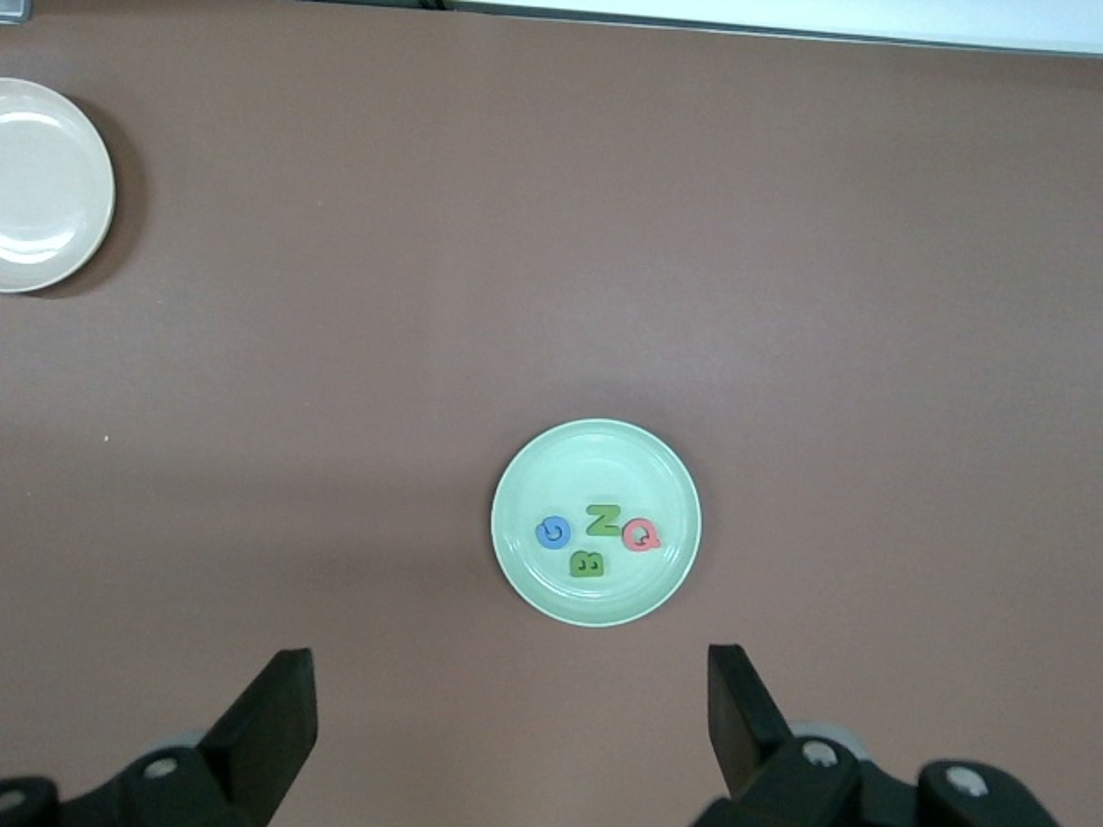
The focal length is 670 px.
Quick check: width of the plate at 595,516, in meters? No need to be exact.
0.20 meters, roughly.
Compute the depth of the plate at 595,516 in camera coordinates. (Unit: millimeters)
I'd estimate 649 millimeters.
